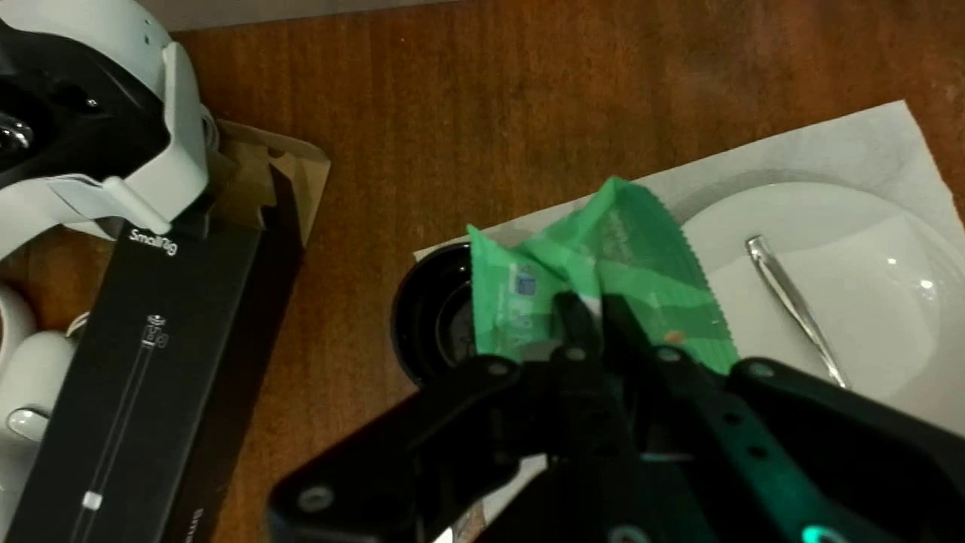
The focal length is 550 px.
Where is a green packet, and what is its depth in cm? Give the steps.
Position in the image: (614, 250)
Endpoints: (472, 263), (704, 277)
Apparent size = sqrt((704 - 472)^2 + (277 - 263)^2) = 232 px
True size ≈ 7.2 cm
Distance from the camera = focal length * true size / apparent size = 550 * 7.2 / 232 = 17.1 cm
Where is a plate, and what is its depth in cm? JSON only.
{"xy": [876, 270], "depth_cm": 34.9}
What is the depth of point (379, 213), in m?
0.39
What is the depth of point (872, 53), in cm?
38.1
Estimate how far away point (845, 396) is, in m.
0.11
